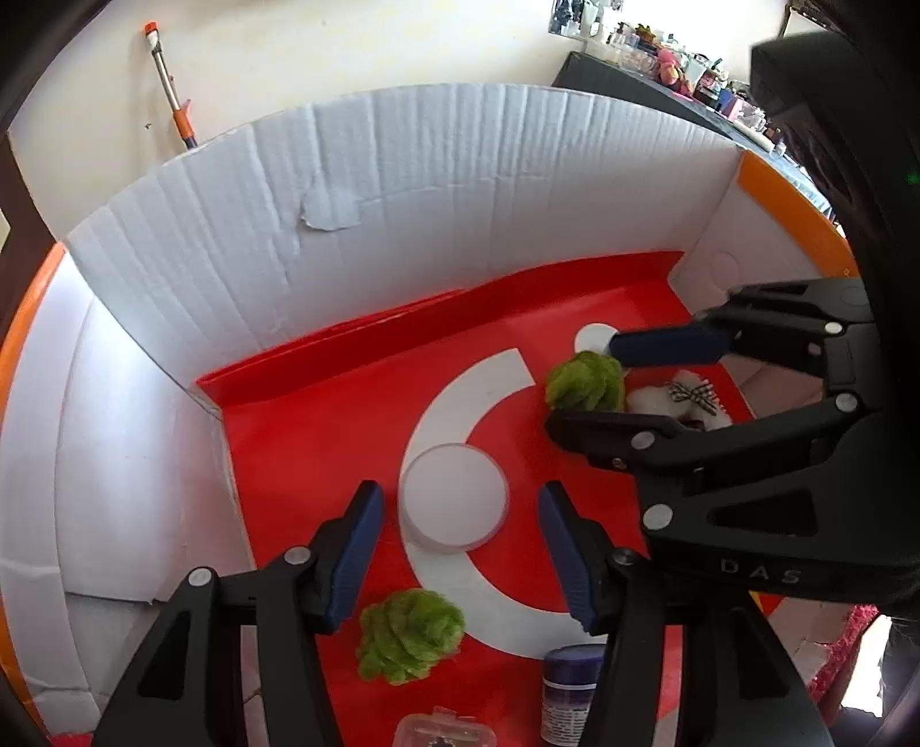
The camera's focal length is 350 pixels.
### The white round container width? Answer in inches.
1.5

### What's the z-distance of the white round container from the camera? Answer in inches.
4.7

